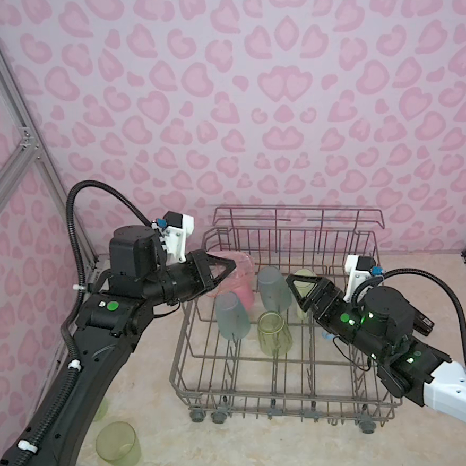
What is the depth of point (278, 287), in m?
0.978
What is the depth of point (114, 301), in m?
0.532
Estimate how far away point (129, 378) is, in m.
0.962
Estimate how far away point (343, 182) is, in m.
1.077
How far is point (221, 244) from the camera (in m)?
1.130
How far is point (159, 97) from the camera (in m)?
0.903
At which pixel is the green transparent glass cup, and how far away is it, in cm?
(275, 340), 99.5 cm
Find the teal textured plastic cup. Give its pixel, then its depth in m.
(275, 294), 1.011 m
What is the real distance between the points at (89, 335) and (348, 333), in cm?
38.8
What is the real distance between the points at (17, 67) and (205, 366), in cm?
77.1
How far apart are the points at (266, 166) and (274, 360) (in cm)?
49.9
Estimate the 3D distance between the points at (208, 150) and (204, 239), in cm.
22.7
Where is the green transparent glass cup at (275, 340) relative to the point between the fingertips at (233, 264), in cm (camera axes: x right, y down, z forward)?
8.6, 17.3, 27.6
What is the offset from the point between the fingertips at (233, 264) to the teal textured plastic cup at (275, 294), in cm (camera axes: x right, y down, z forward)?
8.7, 5.7, 29.3
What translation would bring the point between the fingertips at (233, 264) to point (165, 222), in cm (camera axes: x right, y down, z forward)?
-10.9, -6.6, -5.9
